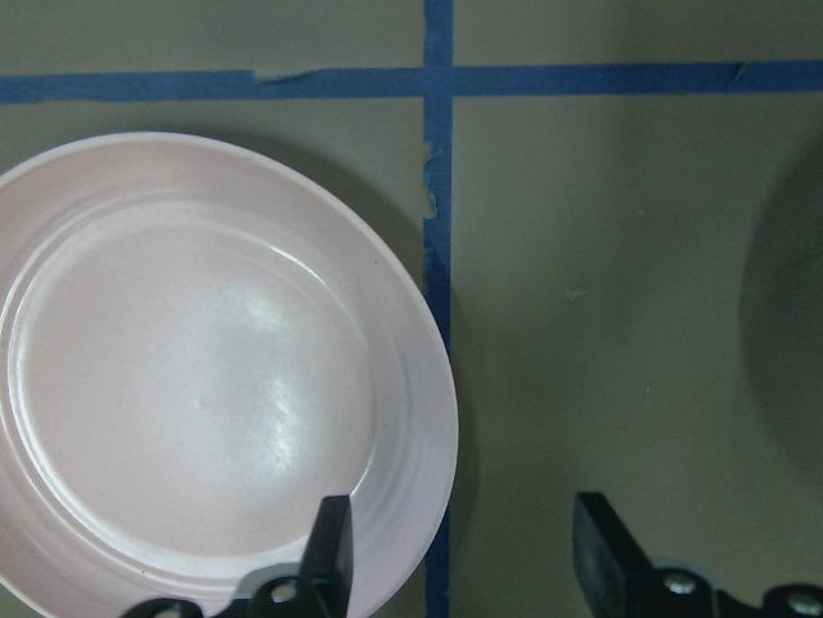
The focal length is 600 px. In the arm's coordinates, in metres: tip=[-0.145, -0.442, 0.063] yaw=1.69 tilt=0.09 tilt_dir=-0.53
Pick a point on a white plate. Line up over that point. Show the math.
White plate: pixel (224, 354)
Going straight down, the gripper lands at: (458, 444)
Offset right in the picture ≈ -0.090 m
Offset up in the picture ≈ 0.029 m
Picture right, in the arm's axes = (cos(yaw), sin(yaw)) = (cos(1.69), sin(1.69)) = (-0.119, 0.993)
Picture up, in the arm's axes = (-sin(yaw), cos(yaw)) = (-0.993, -0.119)
Move = offset right · picture right + offset up · picture up = -0.090 · (-0.119, 0.993) + 0.029 · (-0.993, -0.119) = (-0.018, -0.093) m
Target = tip + move = (-0.145, -0.442) + (-0.018, -0.093) = (-0.163, -0.535) m
Distance to move = √((-0.018)² + (-0.093)²) = 0.095 m
Lined up before the move (within 0.02 m)? 0.095 ≥ 0.02, so no
